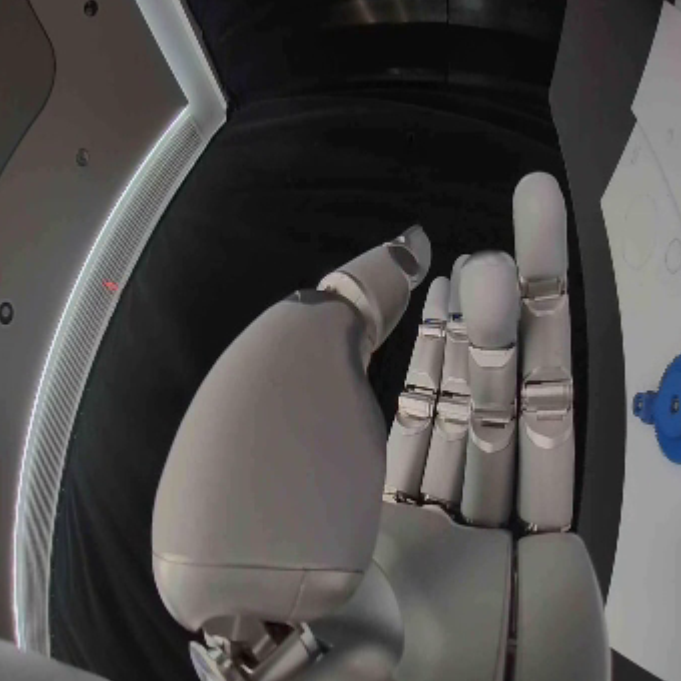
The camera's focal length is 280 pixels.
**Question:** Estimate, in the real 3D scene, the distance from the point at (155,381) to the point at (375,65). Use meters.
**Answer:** 1.402 meters

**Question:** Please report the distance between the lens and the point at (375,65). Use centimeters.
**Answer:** 102.1 centimeters

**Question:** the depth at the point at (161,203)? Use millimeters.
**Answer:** 1253 millimeters

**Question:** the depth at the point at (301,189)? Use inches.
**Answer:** 35.6 inches

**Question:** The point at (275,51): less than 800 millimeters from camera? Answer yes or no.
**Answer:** no

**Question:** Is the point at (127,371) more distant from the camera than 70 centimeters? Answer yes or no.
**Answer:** yes

